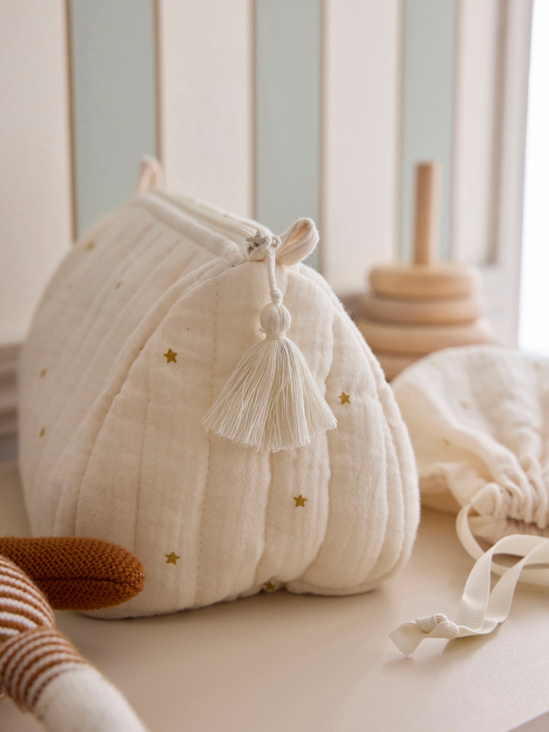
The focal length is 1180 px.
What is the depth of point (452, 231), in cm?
109.1
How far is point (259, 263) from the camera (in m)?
0.50
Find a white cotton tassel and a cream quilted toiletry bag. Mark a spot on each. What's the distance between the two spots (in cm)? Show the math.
White cotton tassel: pixel (271, 386), depth ≈ 48.7 cm
Cream quilted toiletry bag: pixel (210, 410), depth ≈ 49.5 cm
Gap across the image ≈ 2.7 cm
Depth gap = 49.5 − 48.7 = 0.8 cm
Straight-line distance = √(gap across the image² + depth gap²) = √(2.7² + 0.8²) = 2.8 cm
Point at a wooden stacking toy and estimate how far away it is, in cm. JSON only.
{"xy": [421, 294], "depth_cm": 84.7}
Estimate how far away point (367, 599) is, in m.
0.56
